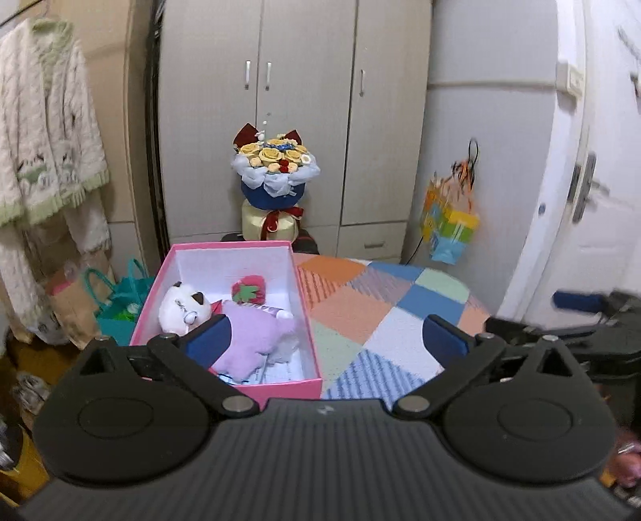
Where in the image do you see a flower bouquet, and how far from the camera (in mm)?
(276, 172), 812 mm

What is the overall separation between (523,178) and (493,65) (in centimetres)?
40.7

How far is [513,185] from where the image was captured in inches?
29.62

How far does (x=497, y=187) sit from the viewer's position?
81.9 centimetres

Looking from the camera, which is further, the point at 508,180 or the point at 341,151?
the point at 341,151

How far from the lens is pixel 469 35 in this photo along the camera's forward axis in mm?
816

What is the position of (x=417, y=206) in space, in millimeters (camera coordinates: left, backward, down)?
(-431, -1319, -186)

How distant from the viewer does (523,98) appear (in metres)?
0.653

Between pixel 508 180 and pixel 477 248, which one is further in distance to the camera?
pixel 477 248

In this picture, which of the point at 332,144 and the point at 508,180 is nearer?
the point at 508,180

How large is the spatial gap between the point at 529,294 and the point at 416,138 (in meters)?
0.785

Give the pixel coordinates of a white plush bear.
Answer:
(180, 310)

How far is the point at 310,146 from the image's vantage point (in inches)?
42.37

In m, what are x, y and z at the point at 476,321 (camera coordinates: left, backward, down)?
(-0.299, -0.518, 0.147)

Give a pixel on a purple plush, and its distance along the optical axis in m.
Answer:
(256,332), 0.353 m

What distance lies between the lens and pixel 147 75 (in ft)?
3.128

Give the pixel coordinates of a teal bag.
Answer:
(120,296)

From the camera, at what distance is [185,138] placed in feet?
3.015

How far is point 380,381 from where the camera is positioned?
0.388 meters

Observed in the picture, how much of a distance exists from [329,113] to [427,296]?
0.774 meters

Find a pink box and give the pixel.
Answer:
(307,320)

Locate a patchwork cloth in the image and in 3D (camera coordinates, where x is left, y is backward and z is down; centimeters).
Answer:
(361,308), at (-6.9, -53.5, 11.3)

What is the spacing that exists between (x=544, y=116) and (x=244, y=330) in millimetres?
869
